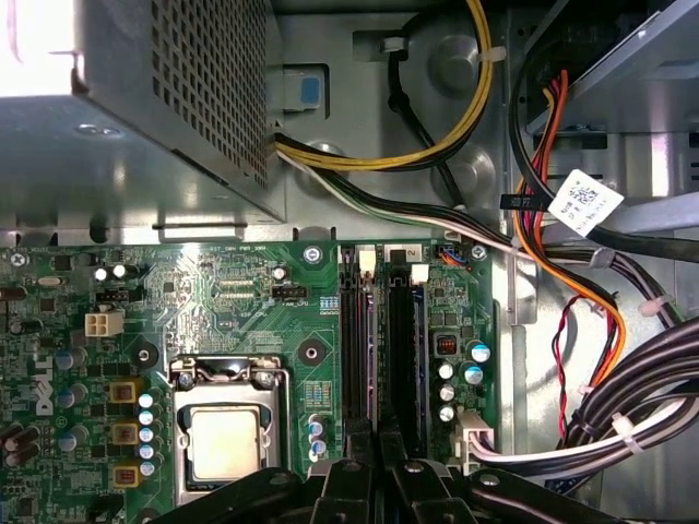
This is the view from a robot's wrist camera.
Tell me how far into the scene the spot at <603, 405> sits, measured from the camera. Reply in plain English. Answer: Estimated at 13.3 centimeters.
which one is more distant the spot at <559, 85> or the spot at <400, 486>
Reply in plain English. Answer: The spot at <559, 85>, by depth.
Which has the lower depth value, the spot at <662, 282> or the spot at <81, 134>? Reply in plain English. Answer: Going with the spot at <81, 134>.
